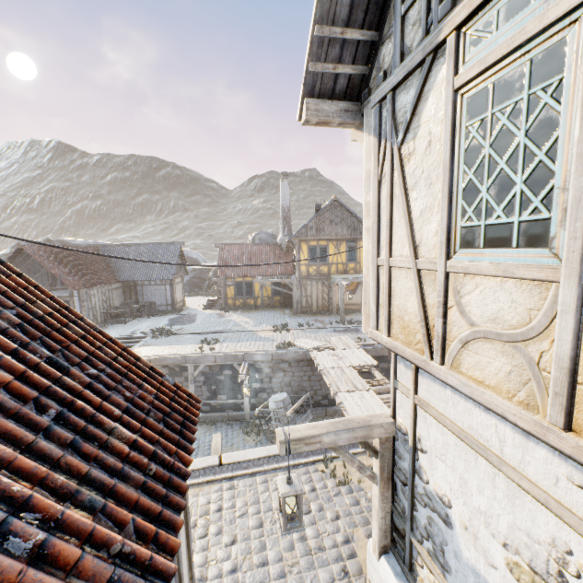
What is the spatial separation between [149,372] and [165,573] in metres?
2.39

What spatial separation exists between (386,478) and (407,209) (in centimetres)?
345

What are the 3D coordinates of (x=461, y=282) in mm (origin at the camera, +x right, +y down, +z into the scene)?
(1399, -76, 2420)

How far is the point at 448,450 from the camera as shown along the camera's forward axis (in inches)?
117

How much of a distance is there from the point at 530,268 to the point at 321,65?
3406 mm

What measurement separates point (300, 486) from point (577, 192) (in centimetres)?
369

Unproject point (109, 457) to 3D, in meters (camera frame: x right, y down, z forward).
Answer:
(-1.51, 1.37, 2.44)

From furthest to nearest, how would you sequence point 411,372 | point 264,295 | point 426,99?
1. point 264,295
2. point 411,372
3. point 426,99

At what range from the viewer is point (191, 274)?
1491 inches

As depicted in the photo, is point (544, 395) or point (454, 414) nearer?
point (544, 395)

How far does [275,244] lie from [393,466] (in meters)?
24.8

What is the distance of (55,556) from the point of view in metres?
1.68

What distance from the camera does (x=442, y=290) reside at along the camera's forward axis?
259 centimetres

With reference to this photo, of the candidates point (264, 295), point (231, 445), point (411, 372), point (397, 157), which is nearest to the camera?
point (397, 157)

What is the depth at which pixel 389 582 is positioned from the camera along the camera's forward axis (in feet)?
12.5

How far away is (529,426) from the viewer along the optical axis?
1890mm

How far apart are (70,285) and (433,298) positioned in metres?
22.5

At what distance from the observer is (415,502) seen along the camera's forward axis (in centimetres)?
357

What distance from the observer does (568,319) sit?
1.64 m

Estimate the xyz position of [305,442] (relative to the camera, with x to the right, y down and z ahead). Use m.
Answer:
(0.16, 1.80, 3.53)

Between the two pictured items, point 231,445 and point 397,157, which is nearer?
point 397,157

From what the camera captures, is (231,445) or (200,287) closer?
(231,445)

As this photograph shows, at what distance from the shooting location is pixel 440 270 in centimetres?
260
